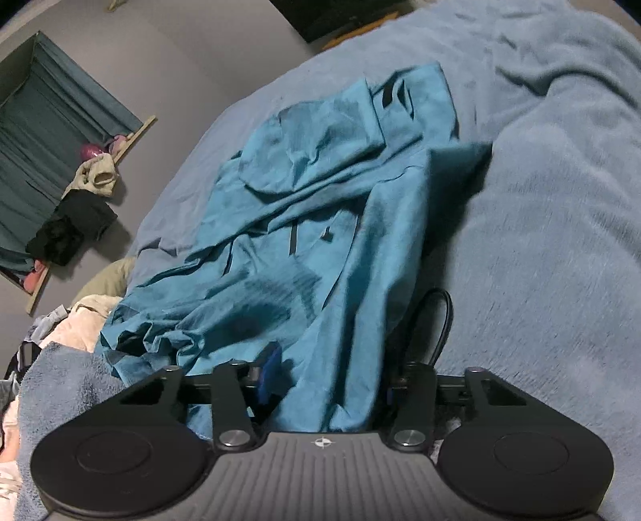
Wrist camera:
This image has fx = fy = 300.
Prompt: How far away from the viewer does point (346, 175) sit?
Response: Approximately 45.3 centimeters.

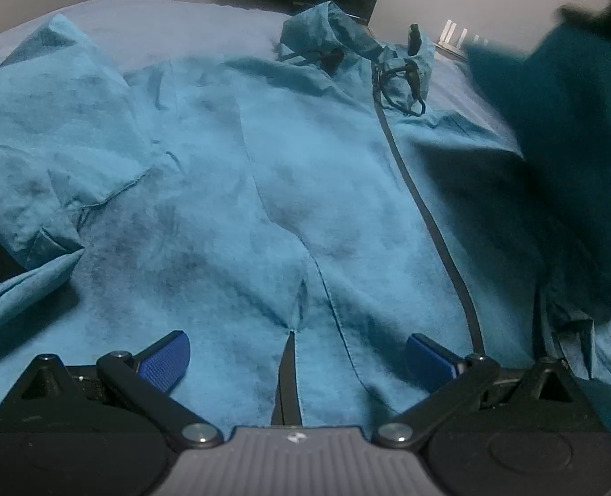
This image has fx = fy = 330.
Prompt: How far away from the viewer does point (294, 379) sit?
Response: Approximately 17.3 centimeters.

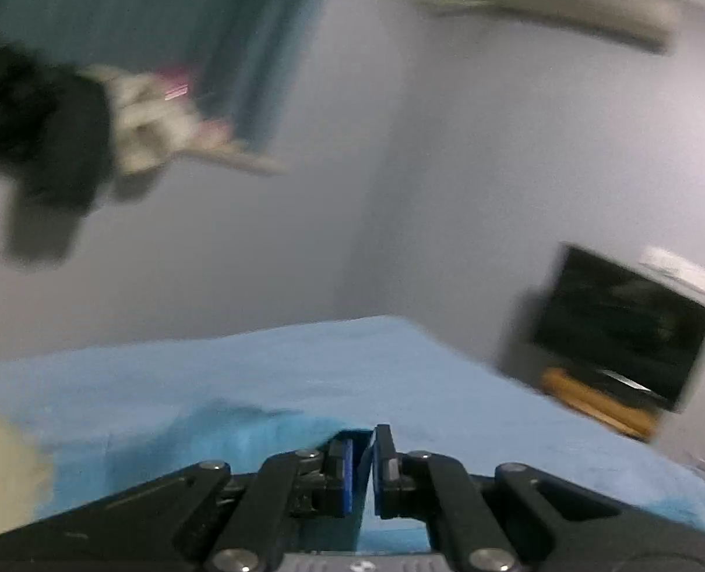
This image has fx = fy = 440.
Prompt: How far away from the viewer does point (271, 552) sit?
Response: Approximately 5.9 centimeters.

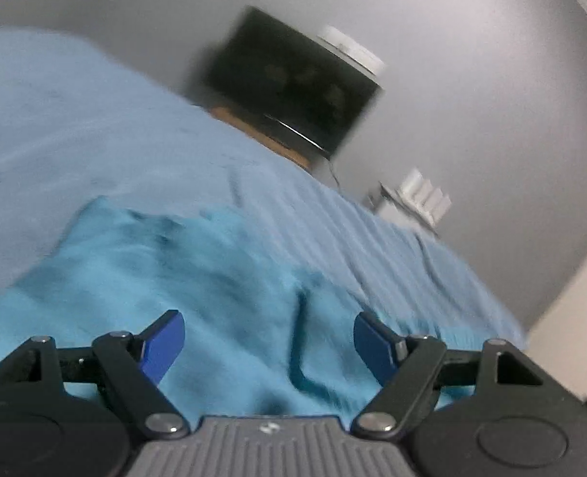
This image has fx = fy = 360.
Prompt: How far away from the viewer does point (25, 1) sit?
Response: Approximately 124.3 centimeters.

